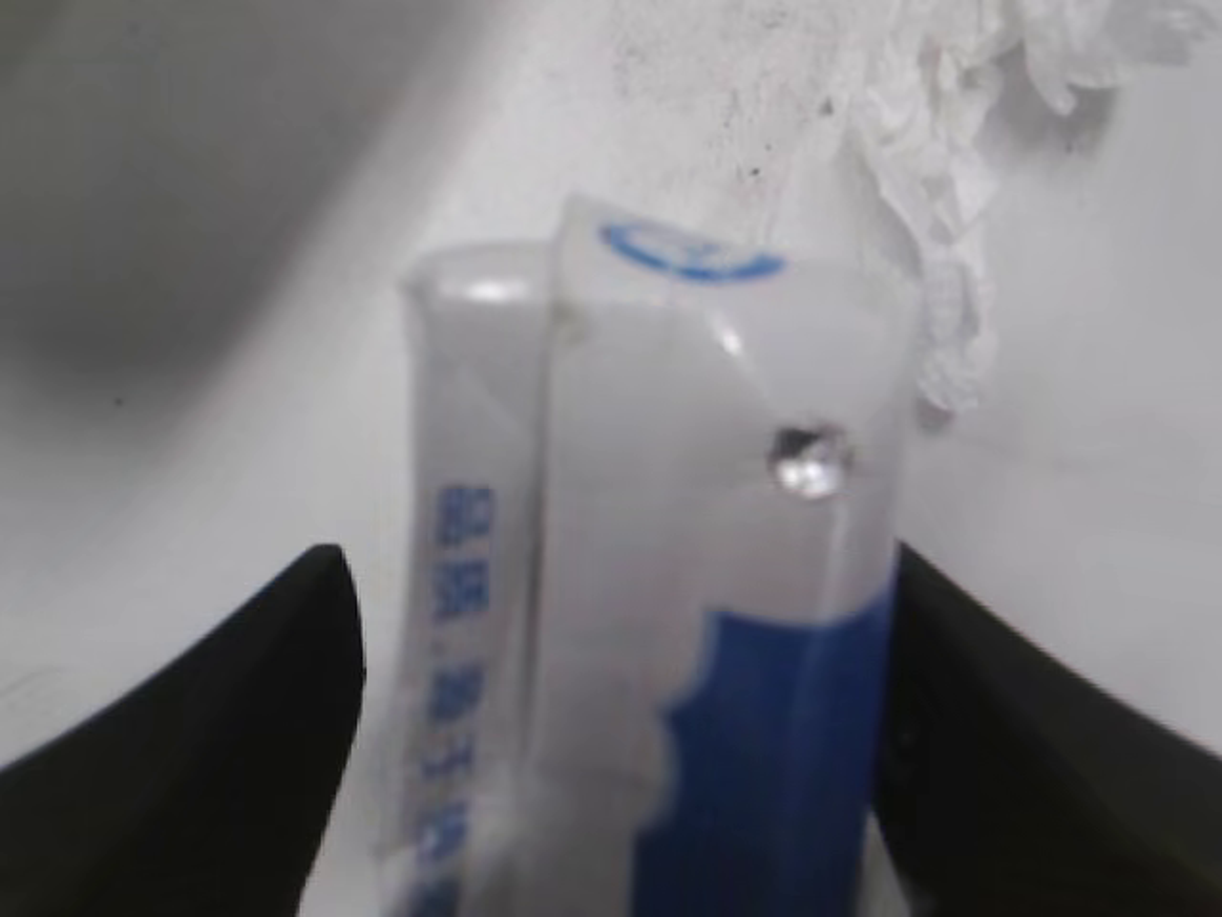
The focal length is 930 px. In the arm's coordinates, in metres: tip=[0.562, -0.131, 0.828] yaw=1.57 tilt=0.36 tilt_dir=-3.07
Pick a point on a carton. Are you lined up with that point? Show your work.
Carton: pixel (669, 631)
Going straight down, the gripper lands at: (605, 620)
Gap right in the image ≈ 0.004 m
Gap up in the image ≈ 0.015 m
Image right, in the arm's axes = (cos(yaw), sin(yaw)) = (cos(1.57), sin(1.57)) = (0.001, 1.000)
Image up, in the arm's axes = (-sin(yaw), cos(yaw)) = (-1.000, 0.001)
Move = gap right × image right + gap up × image up = 0.004 × (0.001, 1.000) + 0.015 × (-1.000, 0.001) = (-0.015, 0.004) m
New position = tip + move = (0.562, -0.131) + (-0.015, 0.004) = (0.547, -0.127) m
Length of the move = √((-0.015)² + 0.004²) = 0.016 m
Lined up (within 0.02 m)? 0.016 < 0.02, so yes
